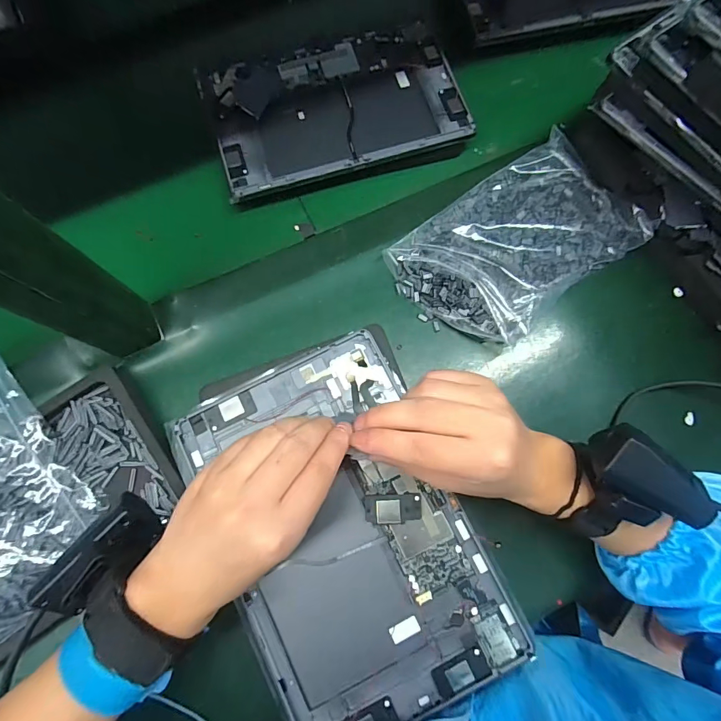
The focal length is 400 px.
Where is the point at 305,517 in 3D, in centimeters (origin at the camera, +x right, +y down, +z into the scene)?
(-2.9, 8.2, 20.9)

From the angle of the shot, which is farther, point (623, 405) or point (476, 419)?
point (623, 405)

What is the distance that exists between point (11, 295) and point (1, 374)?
0.147m

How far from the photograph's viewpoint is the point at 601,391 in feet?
1.218

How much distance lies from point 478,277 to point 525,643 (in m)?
0.286

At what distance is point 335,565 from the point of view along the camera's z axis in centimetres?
29.0

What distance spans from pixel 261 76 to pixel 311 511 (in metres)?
0.437

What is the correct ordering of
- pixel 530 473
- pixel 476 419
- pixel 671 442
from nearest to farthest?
pixel 476 419 < pixel 530 473 < pixel 671 442

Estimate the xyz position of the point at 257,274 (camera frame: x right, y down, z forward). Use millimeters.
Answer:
(-100, -83, 388)

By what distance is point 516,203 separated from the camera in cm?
38.9

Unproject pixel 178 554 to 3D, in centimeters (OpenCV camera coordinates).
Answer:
(-9.6, 10.3, 21.1)

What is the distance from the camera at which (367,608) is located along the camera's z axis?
0.284 meters

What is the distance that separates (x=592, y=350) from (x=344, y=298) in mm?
236

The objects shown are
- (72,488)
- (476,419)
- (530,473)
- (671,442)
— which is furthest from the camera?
(671,442)

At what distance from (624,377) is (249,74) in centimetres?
48.2

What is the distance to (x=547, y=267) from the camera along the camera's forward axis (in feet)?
1.245

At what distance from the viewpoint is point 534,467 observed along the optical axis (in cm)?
26.3

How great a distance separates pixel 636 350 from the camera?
373 millimetres

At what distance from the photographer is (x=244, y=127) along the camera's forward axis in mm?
406

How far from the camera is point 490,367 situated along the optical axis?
14.52 inches

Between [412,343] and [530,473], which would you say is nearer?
[530,473]

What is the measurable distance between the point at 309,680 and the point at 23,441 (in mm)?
285

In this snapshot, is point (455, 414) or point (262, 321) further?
point (262, 321)
